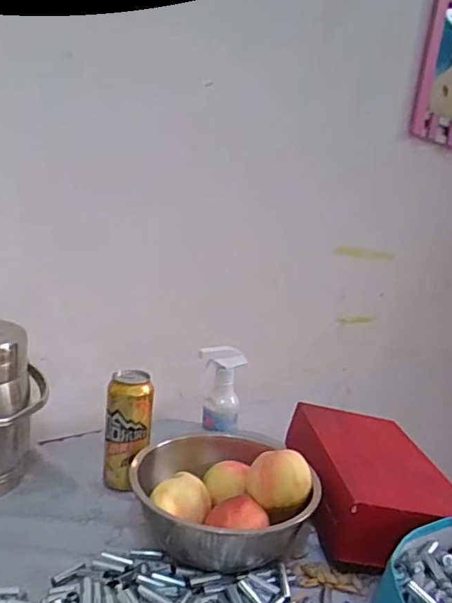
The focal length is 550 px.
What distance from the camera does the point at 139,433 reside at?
0.768 m

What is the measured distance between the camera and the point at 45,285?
0.922 m

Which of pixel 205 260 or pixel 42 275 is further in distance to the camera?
pixel 205 260

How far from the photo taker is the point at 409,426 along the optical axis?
1868mm

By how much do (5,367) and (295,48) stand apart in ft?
2.331

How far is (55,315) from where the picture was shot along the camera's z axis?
3.066 ft

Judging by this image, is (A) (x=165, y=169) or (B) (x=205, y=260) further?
(B) (x=205, y=260)

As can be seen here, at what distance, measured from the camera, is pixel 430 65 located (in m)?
1.234

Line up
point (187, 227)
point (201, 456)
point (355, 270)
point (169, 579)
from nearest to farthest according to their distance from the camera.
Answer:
point (169, 579) < point (201, 456) < point (187, 227) < point (355, 270)

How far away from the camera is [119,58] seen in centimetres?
85.8

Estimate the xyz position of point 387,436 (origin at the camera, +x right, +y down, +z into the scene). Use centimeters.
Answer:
(26.1, 21.7, 86.6)

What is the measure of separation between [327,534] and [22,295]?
0.599 meters

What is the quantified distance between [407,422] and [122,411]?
4.528 feet

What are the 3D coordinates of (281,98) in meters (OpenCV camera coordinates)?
(0.099, -0.364, 0.995)

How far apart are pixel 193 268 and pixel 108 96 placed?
1.112ft

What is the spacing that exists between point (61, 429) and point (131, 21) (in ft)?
2.160

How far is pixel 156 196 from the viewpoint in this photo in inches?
38.53

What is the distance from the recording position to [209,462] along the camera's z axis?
0.740m

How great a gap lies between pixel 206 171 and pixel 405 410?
3.972ft

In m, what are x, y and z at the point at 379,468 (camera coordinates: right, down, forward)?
(0.209, 0.227, 0.725)

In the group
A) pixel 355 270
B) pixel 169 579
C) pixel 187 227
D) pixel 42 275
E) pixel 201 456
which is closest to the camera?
pixel 169 579

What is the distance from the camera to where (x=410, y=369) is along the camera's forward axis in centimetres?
174.7
